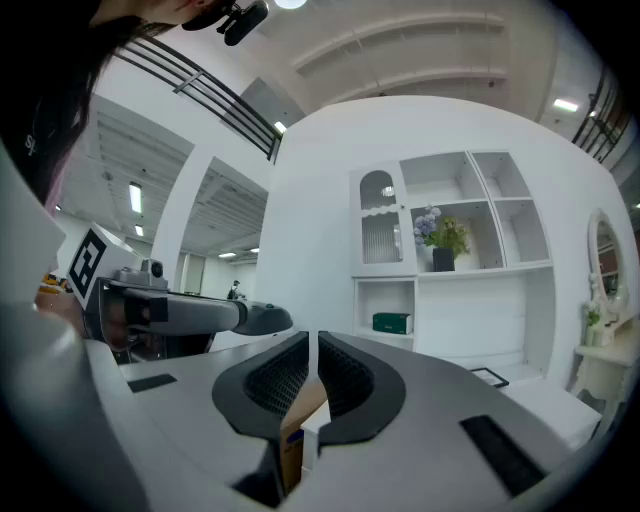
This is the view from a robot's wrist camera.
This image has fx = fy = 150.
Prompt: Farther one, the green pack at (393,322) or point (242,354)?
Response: the green pack at (393,322)

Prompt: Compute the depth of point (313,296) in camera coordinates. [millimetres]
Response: 1107 mm

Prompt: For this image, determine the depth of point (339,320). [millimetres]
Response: 958 mm

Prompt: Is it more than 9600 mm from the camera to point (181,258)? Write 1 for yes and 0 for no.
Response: 0

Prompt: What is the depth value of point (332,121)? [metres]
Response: 1.539 m

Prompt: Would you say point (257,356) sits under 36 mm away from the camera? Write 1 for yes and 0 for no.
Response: 0

